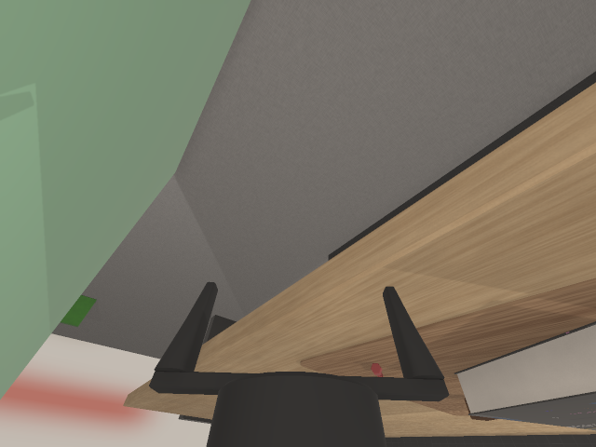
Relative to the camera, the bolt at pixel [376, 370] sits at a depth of 23.9 cm.
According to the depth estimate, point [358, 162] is 109.6 cm from the camera.
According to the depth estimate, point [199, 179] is 121.8 cm from the camera.
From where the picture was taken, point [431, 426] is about 55.7 cm away.
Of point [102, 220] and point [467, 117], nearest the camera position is point [102, 220].
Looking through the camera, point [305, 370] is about 28.6 cm away.
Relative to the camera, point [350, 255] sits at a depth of 15.6 cm.
